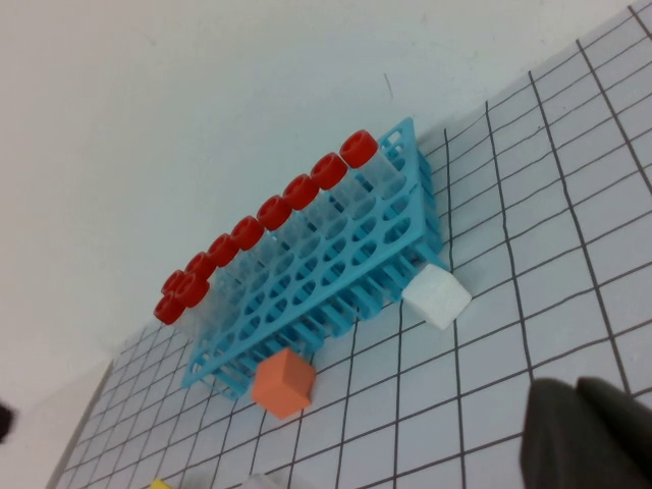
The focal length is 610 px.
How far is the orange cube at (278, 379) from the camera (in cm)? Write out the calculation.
Physical size ≈ 4.9 cm
Endpoints: (259, 365), (310, 403)
Size in pixels = √((310 − 259)² + (403 − 365)²) = 64 px
Depth = focal length × physical size / size in pixels = 610 × 4.9 / 64 = 46.7 cm
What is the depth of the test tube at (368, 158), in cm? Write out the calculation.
Physical size ≈ 5.7 cm
Endpoints: (348, 138), (400, 190)
Size in pixels = √((400 − 348)² + (190 − 138)²) = 74 px
Depth = focal length × physical size / size in pixels = 610 × 5.7 / 74 = 47.0 cm
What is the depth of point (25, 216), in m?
0.756
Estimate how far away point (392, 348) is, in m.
0.433
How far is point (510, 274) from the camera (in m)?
0.401
